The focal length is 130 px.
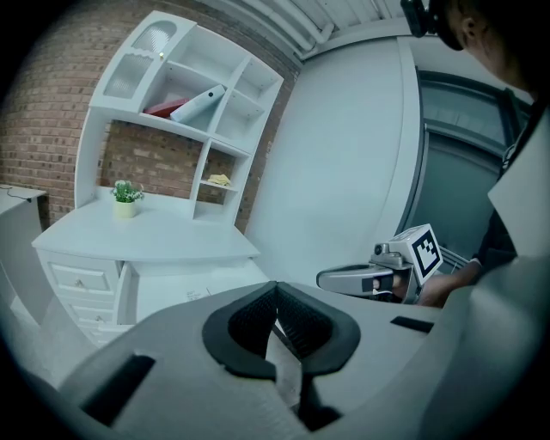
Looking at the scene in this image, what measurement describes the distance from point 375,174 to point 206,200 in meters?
1.198

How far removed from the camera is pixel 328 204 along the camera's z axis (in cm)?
74.6

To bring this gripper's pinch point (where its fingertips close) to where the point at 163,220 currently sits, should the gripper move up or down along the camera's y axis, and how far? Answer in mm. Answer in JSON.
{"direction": "up", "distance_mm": 39}

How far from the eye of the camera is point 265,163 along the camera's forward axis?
1247 mm

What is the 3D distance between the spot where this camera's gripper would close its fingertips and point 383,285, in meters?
0.143

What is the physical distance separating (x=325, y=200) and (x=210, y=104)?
911mm

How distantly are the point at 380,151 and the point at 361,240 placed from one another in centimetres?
48.5

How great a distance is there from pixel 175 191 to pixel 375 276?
116.8 centimetres

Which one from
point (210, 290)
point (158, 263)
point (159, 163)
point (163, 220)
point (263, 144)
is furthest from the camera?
point (263, 144)

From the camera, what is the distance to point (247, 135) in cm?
87.7

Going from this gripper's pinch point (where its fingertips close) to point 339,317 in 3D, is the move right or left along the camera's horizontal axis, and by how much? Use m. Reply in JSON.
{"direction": "right", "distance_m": 0.022}

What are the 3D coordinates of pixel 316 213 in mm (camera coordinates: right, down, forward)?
(264, -27, 799)

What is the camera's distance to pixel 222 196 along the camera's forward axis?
110.0 centimetres

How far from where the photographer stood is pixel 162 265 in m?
0.408

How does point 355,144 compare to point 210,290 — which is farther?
point 355,144

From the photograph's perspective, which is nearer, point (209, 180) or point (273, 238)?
point (209, 180)

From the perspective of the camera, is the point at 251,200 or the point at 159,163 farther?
the point at 251,200

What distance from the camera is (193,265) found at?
1.629 ft

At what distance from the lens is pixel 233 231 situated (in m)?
0.817

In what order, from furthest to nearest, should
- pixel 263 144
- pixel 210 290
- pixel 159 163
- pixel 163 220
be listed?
1. pixel 263 144
2. pixel 159 163
3. pixel 163 220
4. pixel 210 290

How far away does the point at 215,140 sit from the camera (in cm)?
64.1

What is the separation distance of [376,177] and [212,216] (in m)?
1.057

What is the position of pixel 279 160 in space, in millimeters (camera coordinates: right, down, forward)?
(42, -516, 1102)

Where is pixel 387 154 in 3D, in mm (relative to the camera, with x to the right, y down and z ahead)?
(580, -330, 507)

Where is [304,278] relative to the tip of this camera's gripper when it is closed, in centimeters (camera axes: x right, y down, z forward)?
(19.0, 35.1, 70.2)

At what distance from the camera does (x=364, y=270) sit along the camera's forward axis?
15.1cm

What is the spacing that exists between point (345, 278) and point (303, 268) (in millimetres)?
735
